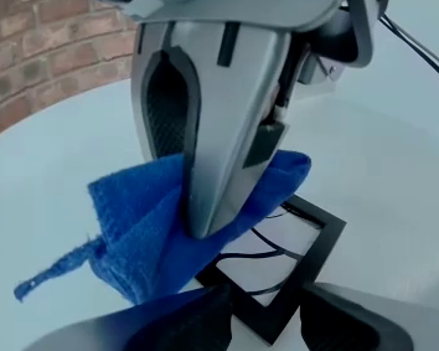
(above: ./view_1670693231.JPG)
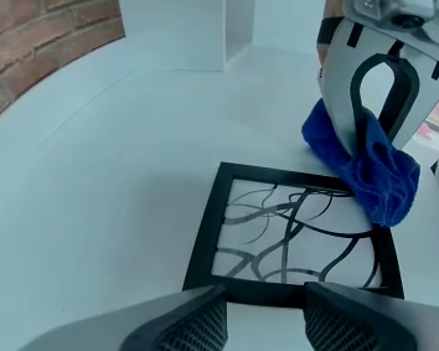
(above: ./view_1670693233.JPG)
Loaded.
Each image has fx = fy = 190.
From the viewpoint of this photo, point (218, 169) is 17 centimetres away.
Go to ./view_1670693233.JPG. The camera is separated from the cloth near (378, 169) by 9 centimetres.
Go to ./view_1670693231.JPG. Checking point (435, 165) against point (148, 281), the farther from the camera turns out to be point (435, 165).
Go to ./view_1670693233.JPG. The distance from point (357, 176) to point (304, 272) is 8 centimetres.
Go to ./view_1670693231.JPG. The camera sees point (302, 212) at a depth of 15 centimetres.
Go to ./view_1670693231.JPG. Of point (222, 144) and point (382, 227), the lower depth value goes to point (222, 144).
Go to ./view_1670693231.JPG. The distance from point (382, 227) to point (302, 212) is 8 centimetres.
